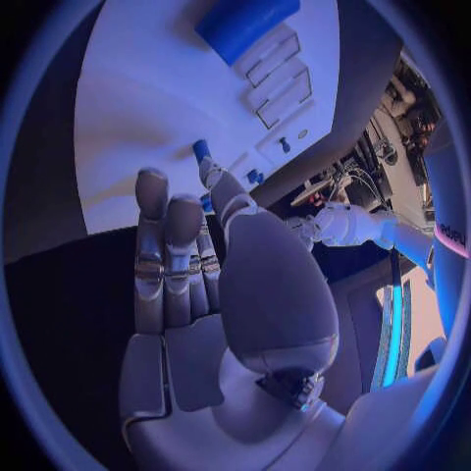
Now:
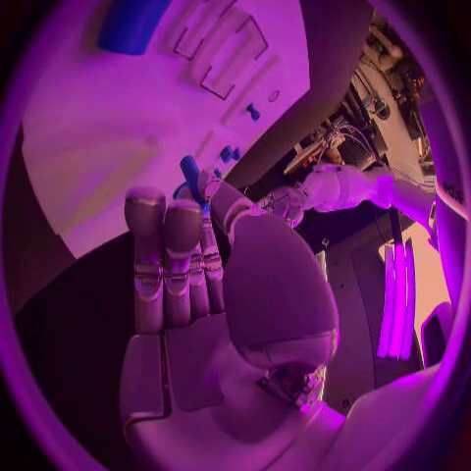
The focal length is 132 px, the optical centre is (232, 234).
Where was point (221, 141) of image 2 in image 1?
[251, 164]
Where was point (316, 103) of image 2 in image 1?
[333, 144]
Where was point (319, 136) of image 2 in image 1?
[328, 175]
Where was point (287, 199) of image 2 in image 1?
[299, 229]
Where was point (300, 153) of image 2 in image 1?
[309, 188]
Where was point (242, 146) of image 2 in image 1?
[267, 172]
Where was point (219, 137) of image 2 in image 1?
[251, 160]
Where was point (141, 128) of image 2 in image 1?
[195, 129]
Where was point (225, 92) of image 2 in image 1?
[270, 123]
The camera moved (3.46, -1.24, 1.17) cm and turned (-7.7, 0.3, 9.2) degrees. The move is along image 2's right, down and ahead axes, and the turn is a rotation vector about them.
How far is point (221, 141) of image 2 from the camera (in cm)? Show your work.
Match in image 1: (251, 164)
Lens distortion: too large to triangulate
Depth by eye ~ 21.0 cm
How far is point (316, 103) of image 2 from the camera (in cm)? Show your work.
Match in image 1: (333, 144)
Lens distortion: too large to triangulate
Depth by eye ~ 27.0 cm
